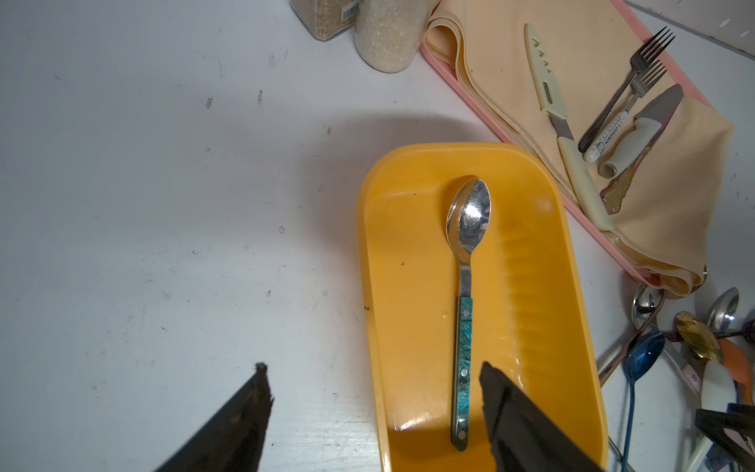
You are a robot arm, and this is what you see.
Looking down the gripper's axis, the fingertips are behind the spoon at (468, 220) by 15.1 cm.
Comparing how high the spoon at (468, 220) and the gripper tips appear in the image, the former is higher.
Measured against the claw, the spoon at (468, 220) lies right.
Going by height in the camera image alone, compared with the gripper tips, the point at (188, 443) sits lower.
